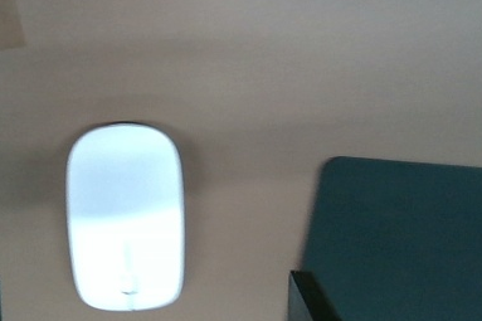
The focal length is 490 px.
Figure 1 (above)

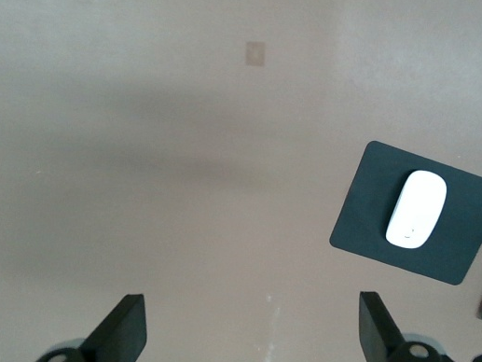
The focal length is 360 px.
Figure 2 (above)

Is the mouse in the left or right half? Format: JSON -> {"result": "right"}
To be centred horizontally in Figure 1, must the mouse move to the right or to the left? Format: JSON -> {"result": "right"}
